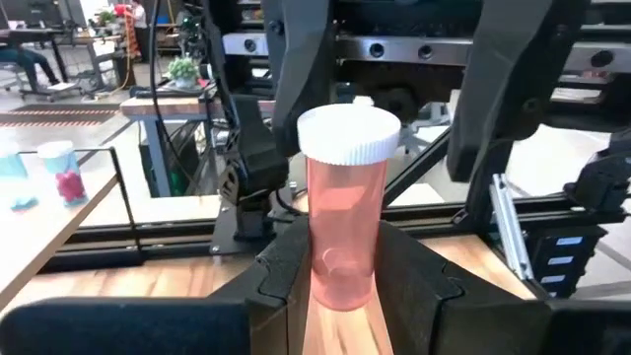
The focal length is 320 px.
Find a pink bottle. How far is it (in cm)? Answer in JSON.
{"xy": [347, 131], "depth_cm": 8.1}
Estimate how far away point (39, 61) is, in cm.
407.3
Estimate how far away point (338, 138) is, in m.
0.078
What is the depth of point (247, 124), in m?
0.406
